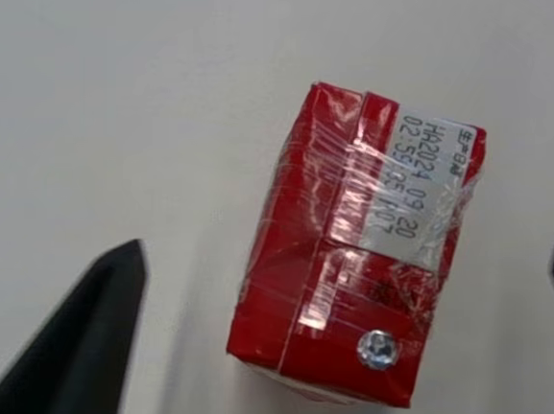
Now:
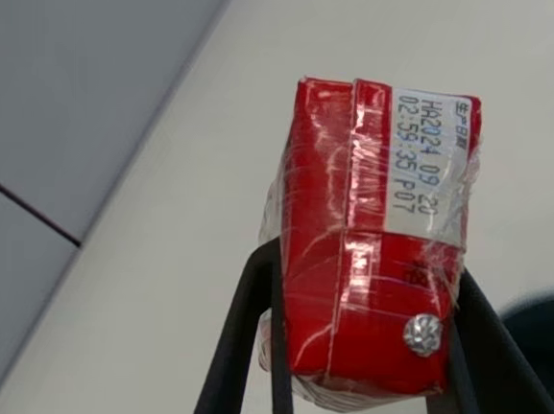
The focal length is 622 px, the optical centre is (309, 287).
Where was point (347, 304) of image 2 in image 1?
moved
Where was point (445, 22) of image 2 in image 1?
out of view
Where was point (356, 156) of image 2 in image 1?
moved
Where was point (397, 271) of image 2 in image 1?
moved
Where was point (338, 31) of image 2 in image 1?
out of view
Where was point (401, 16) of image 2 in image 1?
out of view
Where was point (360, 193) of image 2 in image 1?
moved
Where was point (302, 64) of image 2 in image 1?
out of view
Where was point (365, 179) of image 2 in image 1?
moved
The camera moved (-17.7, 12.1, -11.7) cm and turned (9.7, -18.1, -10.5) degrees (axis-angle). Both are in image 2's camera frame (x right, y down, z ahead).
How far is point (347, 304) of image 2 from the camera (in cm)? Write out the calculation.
Same point in image 1: it moved, so can't triangulate
Depth ≈ 9.1 cm
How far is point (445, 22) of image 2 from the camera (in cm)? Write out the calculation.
Same point in image 1: out of view, so can't triangulate
Depth ≈ 34.4 cm
